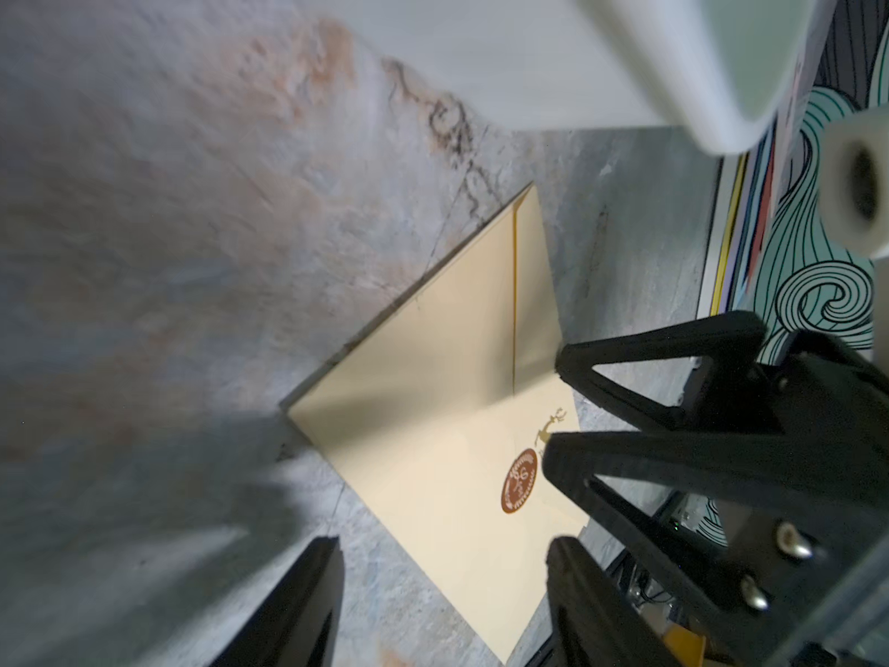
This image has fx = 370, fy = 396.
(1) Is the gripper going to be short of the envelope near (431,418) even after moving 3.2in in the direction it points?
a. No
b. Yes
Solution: a.
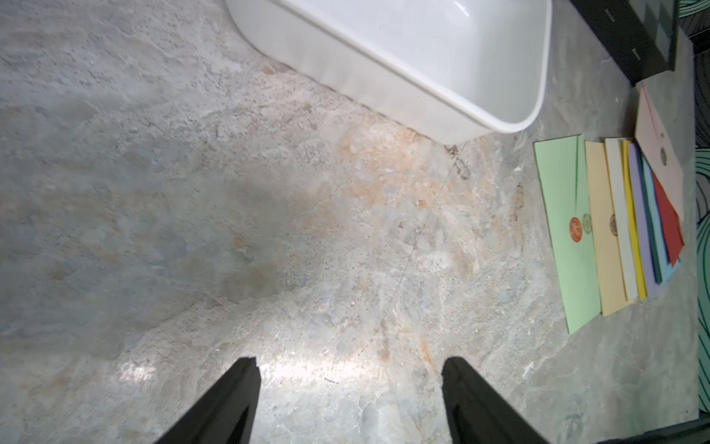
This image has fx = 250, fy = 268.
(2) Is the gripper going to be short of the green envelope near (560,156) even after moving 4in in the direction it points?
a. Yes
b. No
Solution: a.
